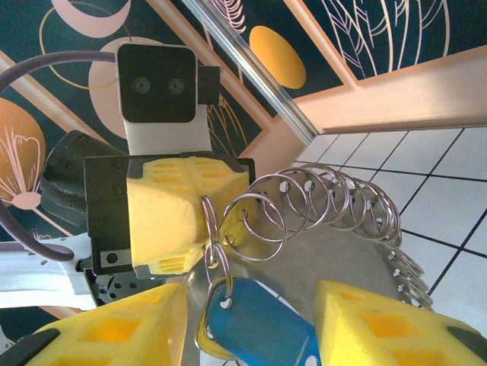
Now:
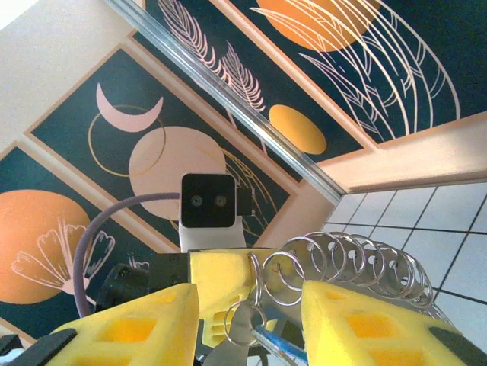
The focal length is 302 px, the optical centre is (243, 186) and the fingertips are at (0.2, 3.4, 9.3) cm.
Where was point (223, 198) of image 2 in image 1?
[179, 83]
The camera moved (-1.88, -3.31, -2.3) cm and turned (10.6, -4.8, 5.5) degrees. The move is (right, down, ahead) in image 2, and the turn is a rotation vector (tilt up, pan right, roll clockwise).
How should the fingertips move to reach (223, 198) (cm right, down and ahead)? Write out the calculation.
Match in image 1: (179, 83)
Lens distortion: small
Corrected for the turn = (179, 83) rotated by (-10.6, 4.8, -5.5) degrees = (201, 148)
Shift in y = 148 - 198 = -50 px
Pixels from centre = 148 - 186 = -38 px
Depth = (focal length * move down - pixels from centre * move ahead) / shift = (302 * (-3.31) - (-38) * (-2.3)) / (-50) = (-999.62 - 87.4) / (-50) = -1087.02 / (-50) = 21.7 cm
Right of the camera = (x - centre x) * depth / focal length = (223 - 243) * 21.7 / 302 = -1.4 cm
Down from the camera = (y - centre y) * depth / focal length = (198 - 186) * 21.7 / 302 = 0.9 cm
Offset = (right, down, depth) - fingertips = (-1.4, 0.9, 21.7) - (0.2, 3.4, 9.3) = (-1.6, -2.5, 12.4) cm
Between the fingers? no
